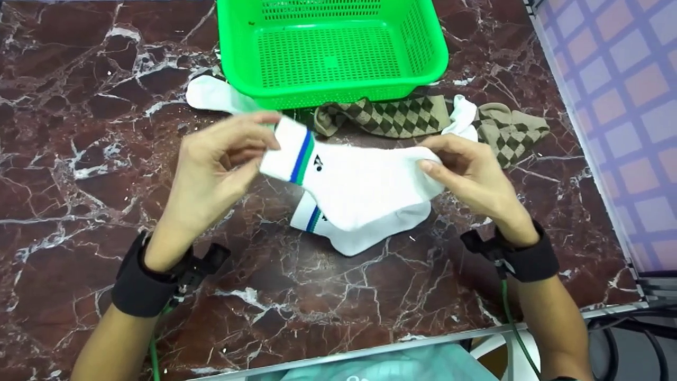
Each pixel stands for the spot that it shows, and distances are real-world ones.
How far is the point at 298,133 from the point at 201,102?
0.948ft

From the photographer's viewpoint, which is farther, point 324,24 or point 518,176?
point 324,24

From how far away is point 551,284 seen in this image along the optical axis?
351mm

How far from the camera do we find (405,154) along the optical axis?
0.351 meters

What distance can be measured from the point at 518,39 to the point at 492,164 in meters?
0.510

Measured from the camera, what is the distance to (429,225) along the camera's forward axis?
49.1cm

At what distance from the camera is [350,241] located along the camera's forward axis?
454 mm

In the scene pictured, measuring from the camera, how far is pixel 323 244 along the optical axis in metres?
0.464

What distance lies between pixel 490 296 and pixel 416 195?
24.8 cm

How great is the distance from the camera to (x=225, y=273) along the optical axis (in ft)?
1.421

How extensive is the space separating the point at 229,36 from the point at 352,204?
364 millimetres

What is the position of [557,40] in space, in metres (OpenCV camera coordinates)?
(0.531, -0.380, 0.679)

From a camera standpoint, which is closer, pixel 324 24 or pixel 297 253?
pixel 297 253

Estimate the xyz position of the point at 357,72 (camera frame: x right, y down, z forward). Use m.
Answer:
(0.033, -0.249, 0.561)

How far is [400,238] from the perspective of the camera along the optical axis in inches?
18.86

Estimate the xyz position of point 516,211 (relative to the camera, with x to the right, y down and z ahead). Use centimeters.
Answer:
(20.5, 1.8, 32.4)

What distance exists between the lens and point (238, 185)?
0.262 m

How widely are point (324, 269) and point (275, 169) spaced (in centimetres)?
23.5

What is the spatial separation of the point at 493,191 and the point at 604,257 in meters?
0.374

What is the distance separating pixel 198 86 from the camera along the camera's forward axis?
1.644ft

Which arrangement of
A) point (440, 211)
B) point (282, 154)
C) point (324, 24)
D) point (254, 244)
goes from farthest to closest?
1. point (324, 24)
2. point (440, 211)
3. point (254, 244)
4. point (282, 154)

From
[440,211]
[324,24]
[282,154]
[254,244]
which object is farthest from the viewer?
[324,24]

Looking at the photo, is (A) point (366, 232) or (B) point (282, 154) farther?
(A) point (366, 232)
